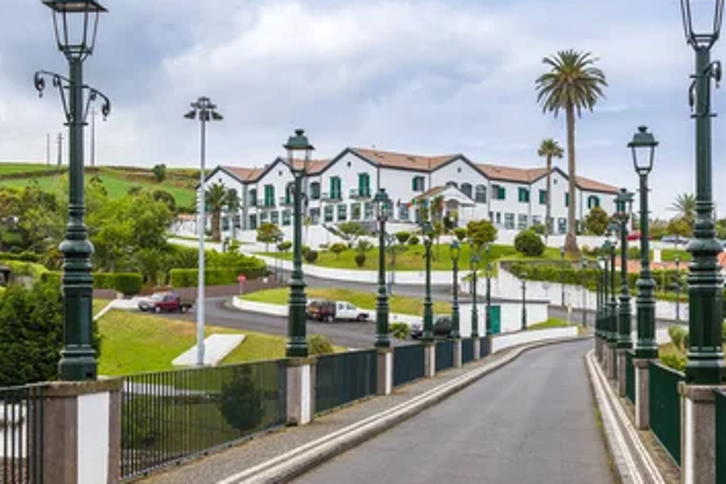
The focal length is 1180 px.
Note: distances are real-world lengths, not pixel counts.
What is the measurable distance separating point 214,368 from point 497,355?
4653 centimetres

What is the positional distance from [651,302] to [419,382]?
13263 mm

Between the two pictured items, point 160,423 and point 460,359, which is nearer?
point 160,423

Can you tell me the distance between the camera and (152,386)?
1424 centimetres

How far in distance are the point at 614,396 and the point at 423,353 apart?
36.5ft

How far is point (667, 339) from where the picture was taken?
244 ft

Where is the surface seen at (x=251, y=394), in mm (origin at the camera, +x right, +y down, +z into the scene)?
(-1755, 2408, 18714)

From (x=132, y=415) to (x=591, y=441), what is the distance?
924 cm

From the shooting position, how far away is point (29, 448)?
11.3 m

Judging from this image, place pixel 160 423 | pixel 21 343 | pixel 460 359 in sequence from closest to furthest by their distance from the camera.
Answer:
pixel 160 423
pixel 21 343
pixel 460 359

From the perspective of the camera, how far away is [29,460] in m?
11.3

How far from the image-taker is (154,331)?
69.4 meters

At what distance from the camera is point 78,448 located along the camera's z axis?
11.7 meters

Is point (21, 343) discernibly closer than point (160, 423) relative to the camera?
No

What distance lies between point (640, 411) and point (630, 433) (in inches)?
43.4

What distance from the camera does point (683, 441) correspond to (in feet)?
38.3

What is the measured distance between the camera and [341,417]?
23.4m

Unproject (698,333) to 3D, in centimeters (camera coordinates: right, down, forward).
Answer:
(322, 88, 1121)

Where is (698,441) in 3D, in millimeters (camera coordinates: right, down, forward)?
(3031, 1809, 10546)

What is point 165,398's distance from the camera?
14614 millimetres

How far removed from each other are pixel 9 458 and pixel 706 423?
20.8ft

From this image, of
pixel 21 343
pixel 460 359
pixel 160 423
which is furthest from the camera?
pixel 460 359

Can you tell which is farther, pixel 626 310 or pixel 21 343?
pixel 21 343
